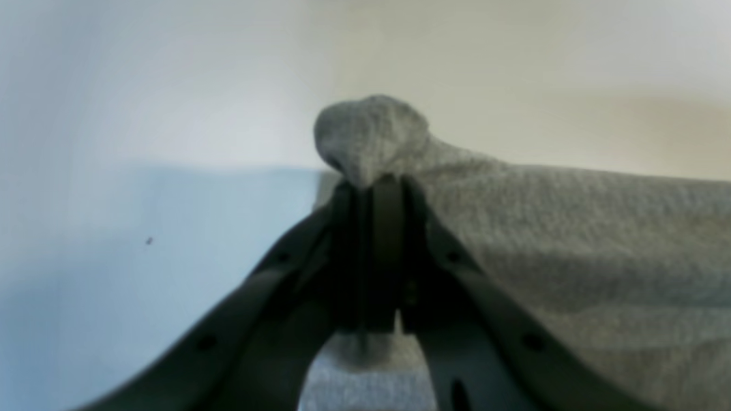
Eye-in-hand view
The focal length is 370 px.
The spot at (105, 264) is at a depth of 16.2 centimeters.
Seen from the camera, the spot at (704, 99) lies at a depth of 17.9 centimeters.
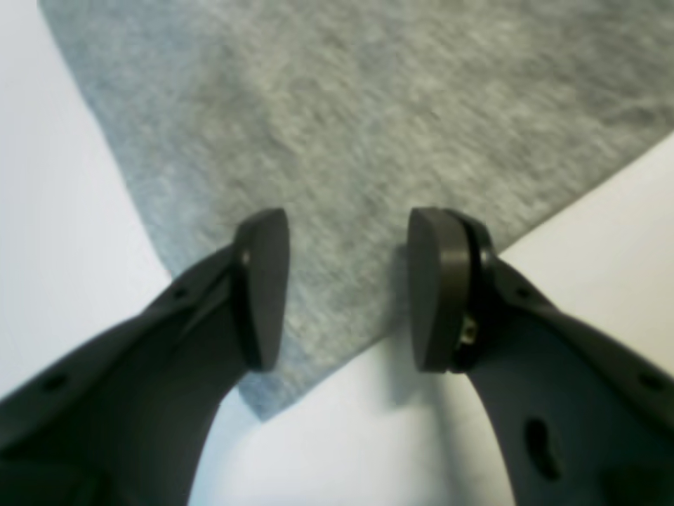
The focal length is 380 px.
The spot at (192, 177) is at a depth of 15.3 centimeters.
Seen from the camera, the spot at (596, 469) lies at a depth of 5.5 centimeters.
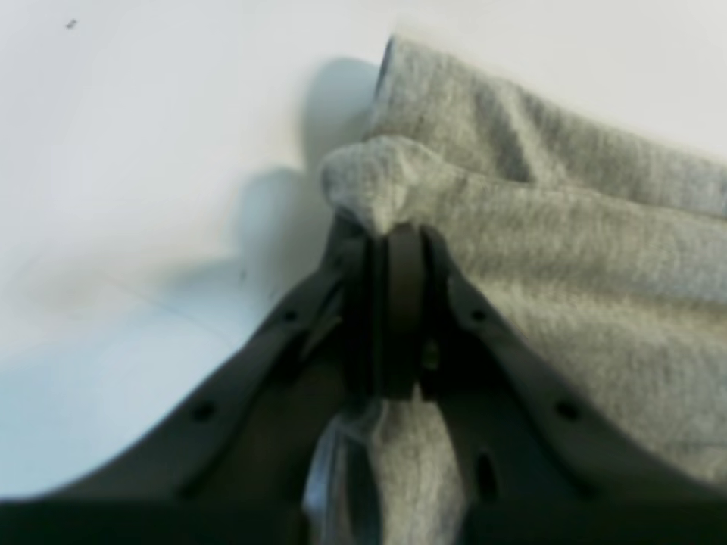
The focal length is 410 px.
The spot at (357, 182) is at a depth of 11.2 centimeters.
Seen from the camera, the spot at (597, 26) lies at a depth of 15.3 centimeters.
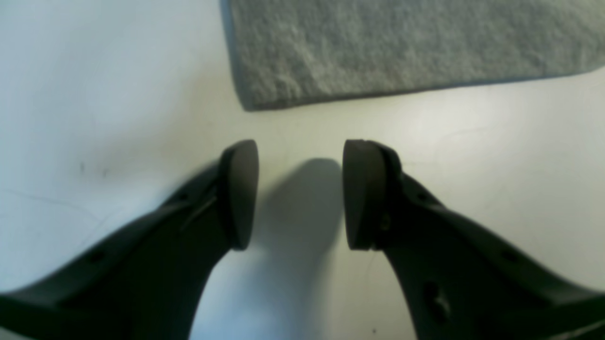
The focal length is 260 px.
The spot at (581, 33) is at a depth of 13.0 centimeters.
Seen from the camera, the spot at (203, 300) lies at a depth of 10.8 centimeters.
